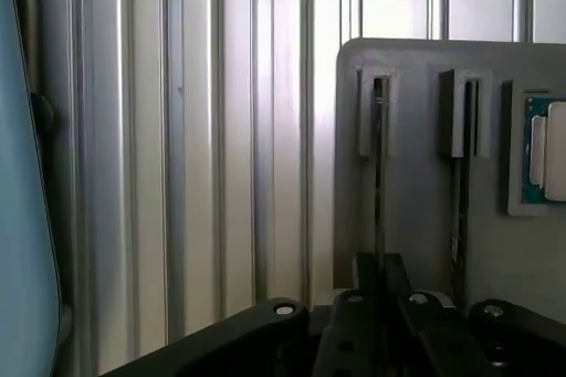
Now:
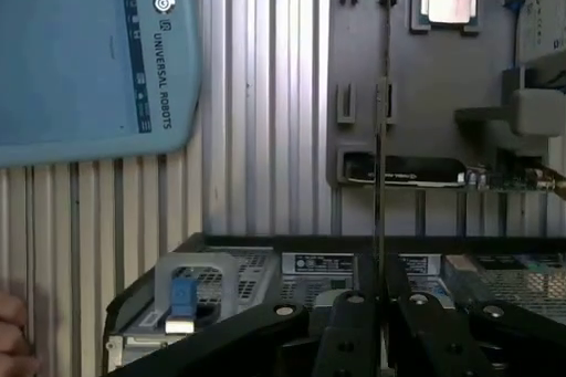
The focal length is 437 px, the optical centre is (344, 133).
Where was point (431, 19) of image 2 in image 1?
[550, 195]
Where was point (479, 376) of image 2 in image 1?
on the gripper
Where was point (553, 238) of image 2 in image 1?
out of view
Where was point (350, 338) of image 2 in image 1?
on the gripper
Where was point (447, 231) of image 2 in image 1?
out of view
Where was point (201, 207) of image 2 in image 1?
out of view
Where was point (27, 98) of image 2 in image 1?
out of view
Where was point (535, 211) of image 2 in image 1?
out of view
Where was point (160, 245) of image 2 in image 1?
out of view
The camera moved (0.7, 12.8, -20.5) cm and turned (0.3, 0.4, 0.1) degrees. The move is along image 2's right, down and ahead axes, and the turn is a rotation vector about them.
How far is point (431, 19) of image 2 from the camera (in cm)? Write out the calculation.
Match in image 1: (550, 195)
Lens distortion: small
Without the rotation = (550, 195) rotated by (-0.3, -0.4, -0.1) degrees = (547, 197)
Shift in y = 197 - 19 = 178 px
Pixels from centre = 197 - 133 = 64 px
Depth = (focal length * move down - pixels from centre * move ahead) / shift = (437 * 12.8 - 64 * (-20.5)) / 178 = (5593.6 - (-1312)) / 178 = 6905.6 / 178 = 38.8 cm
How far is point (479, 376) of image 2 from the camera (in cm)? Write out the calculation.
Match in image 1: it moves with the camera, so can't triangulate
Depth by eye ≈ 7.4 cm
